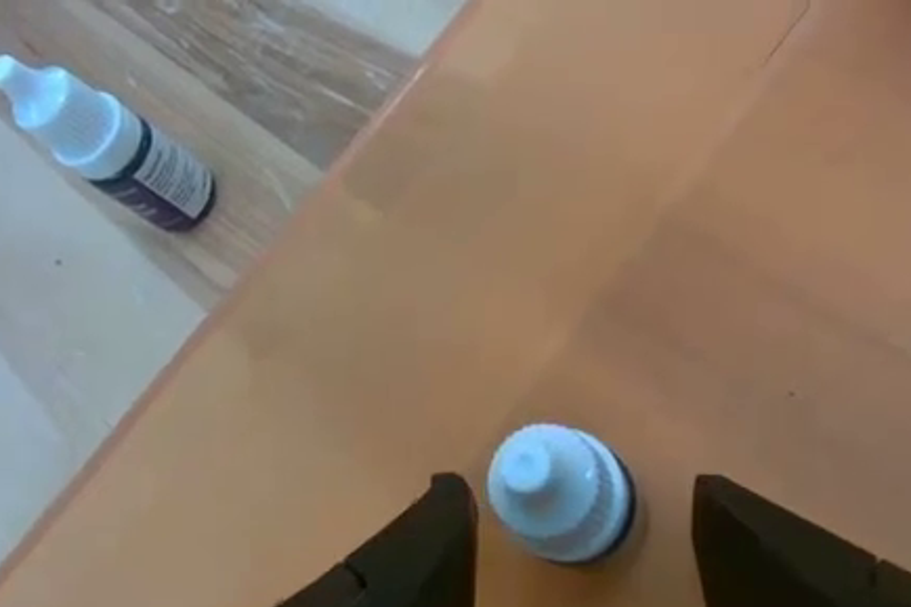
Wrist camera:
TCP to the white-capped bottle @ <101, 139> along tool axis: 0.052m
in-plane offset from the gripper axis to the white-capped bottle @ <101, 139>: Left by 0.097m and up by 0.054m
